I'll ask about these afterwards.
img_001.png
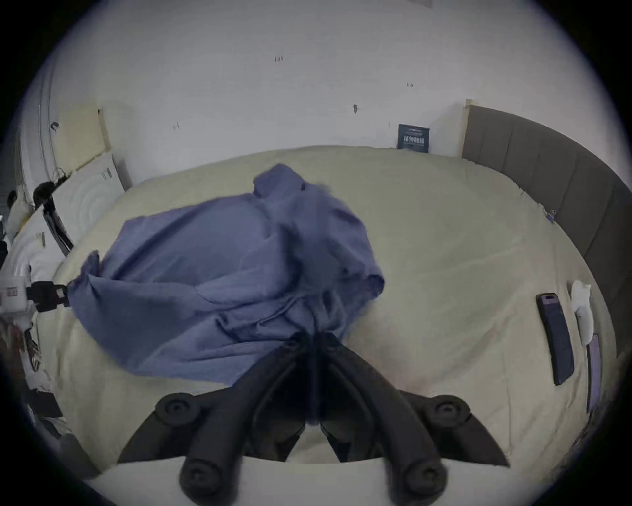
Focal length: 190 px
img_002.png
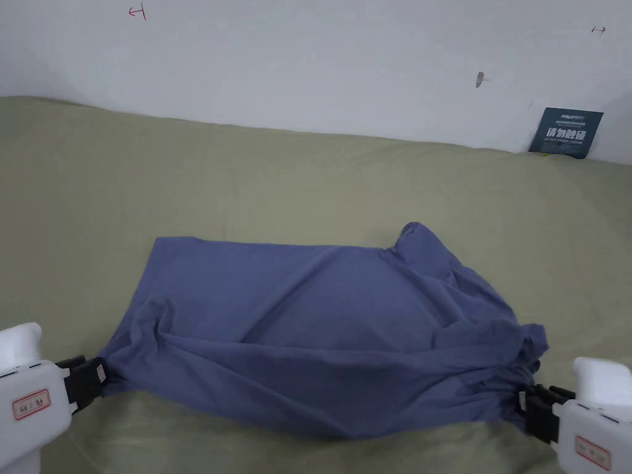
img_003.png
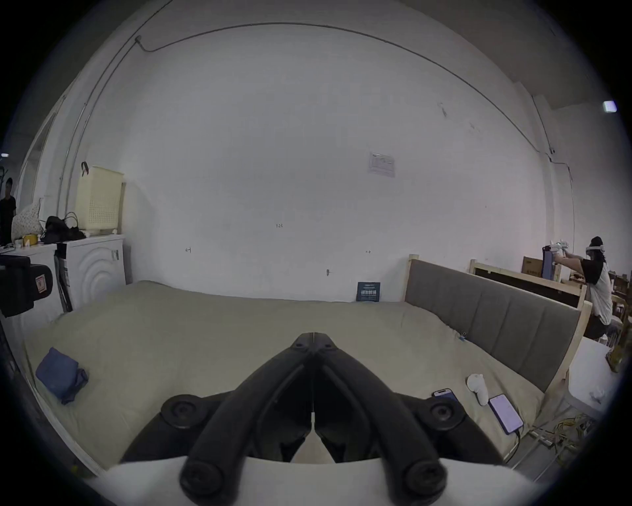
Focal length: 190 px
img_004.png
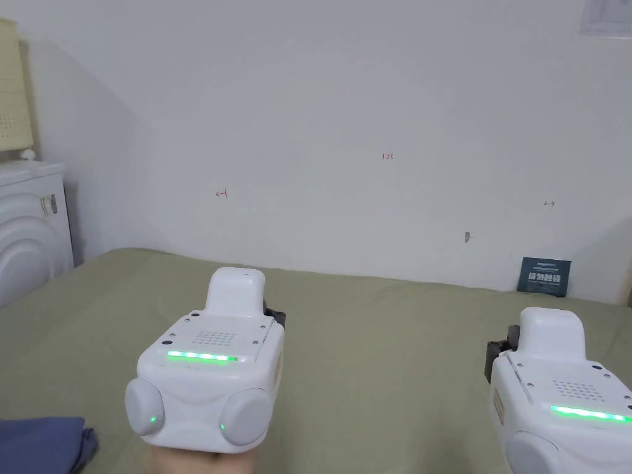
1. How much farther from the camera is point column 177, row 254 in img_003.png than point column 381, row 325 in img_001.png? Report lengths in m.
0.919 m
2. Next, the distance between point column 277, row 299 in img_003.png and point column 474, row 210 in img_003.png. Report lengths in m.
1.921 m
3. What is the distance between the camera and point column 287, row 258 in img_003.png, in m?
1.188 m
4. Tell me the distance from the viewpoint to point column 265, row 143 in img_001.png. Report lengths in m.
0.812 m
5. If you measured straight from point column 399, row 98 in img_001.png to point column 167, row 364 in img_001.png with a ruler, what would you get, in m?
1.122 m
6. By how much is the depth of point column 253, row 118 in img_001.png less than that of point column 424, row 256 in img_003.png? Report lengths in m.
0.602 m
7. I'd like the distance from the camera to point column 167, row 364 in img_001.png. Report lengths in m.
0.121 m
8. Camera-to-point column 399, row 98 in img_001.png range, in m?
0.629 m
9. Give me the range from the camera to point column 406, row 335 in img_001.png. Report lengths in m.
0.151 m
